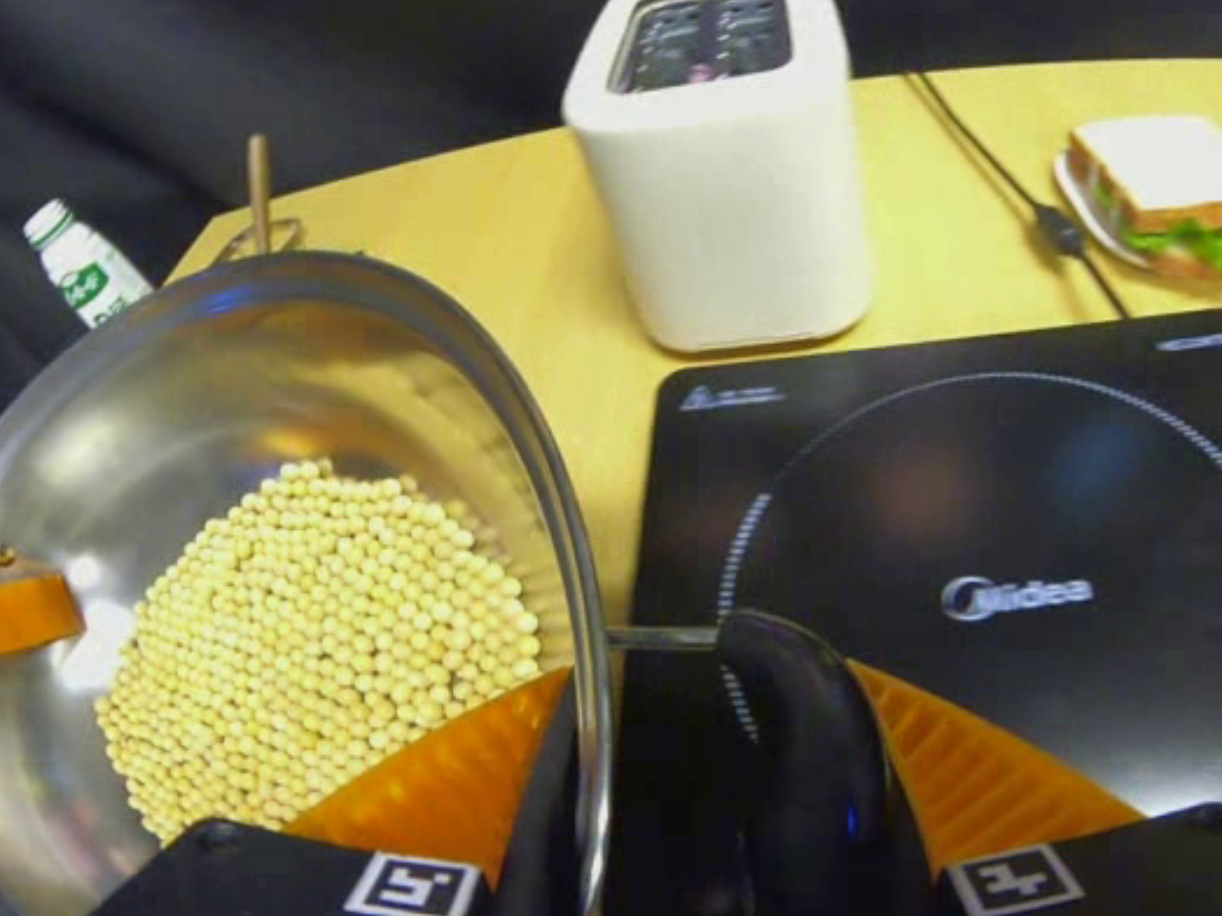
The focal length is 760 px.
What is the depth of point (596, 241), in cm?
52.2
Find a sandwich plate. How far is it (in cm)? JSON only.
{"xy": [1178, 192], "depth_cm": 35.7}
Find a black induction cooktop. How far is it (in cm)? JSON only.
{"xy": [1073, 519], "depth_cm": 24.6}
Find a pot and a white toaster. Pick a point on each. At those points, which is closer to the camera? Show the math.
Pot: pixel (139, 473), depth ~ 21.3 cm
White toaster: pixel (723, 157), depth ~ 31.4 cm
Depths: 21.3 < 31.4
Answer: pot
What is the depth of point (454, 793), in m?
0.086
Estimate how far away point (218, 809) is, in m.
0.145
